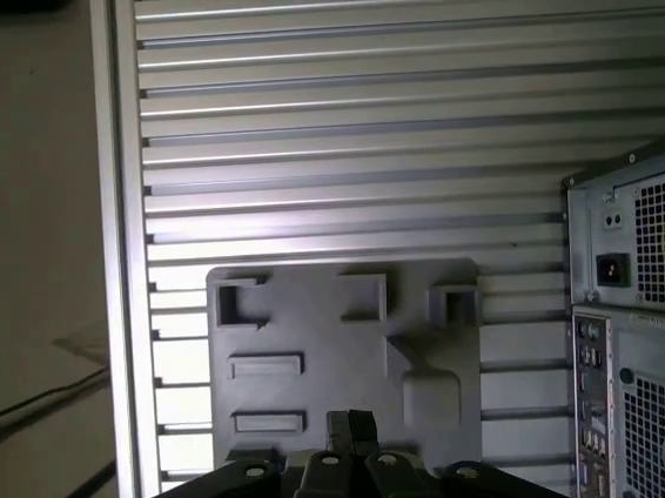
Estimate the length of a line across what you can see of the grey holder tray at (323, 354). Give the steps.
Real span ≈ 21.5 cm
Edge pixels: (210, 371), (479, 362)
Span in the image = √((479 - 210)² + (371 - 362)²) = 269 px
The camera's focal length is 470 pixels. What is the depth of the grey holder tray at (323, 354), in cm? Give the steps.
Depth = focal length × real span / span in the image = 470 × 21.5 / 269 = 37.6 cm
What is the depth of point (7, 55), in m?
1.16
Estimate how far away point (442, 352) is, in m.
0.37
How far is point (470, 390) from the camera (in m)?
0.37
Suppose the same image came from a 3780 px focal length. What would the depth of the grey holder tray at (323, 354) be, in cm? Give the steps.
Depth = focal length × real span / span in the image = 3780 × 21.5 / 269 = 302.1 cm
